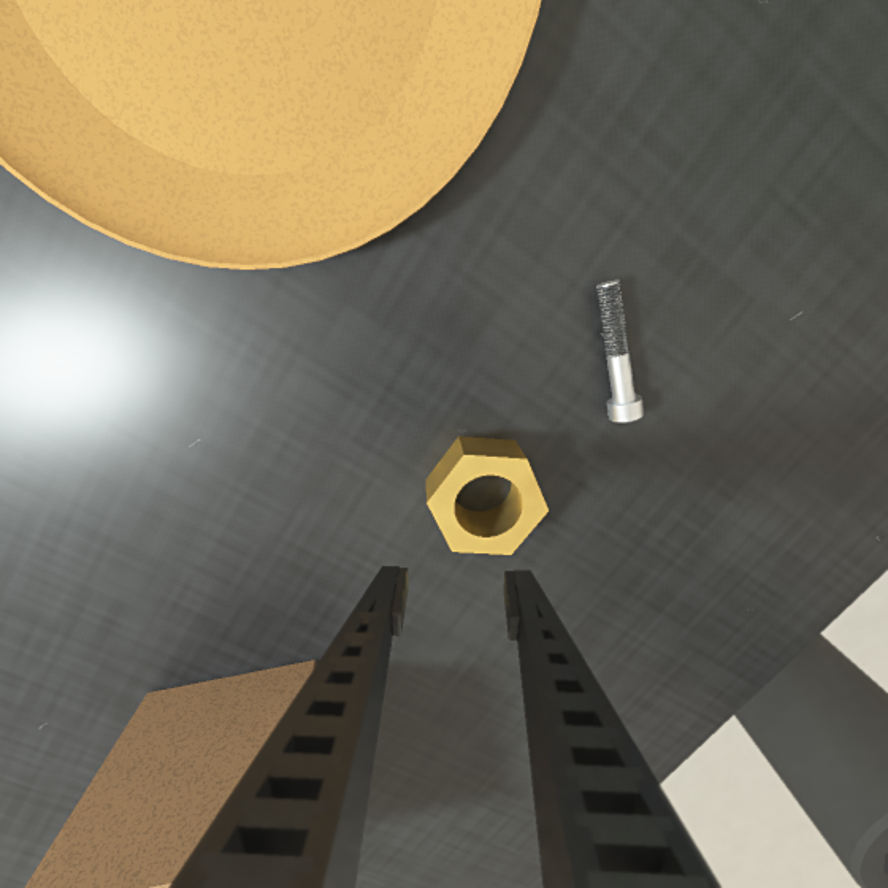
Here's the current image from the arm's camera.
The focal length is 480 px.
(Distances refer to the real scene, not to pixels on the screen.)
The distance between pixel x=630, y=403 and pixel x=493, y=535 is 68 millimetres.
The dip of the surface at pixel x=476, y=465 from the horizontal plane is 0°.
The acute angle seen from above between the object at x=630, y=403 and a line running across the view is 75°.
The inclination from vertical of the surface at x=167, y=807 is 0°.
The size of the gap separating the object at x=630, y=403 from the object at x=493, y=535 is 35 millimetres.
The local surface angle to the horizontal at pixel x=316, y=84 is 0°.
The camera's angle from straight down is 20°.
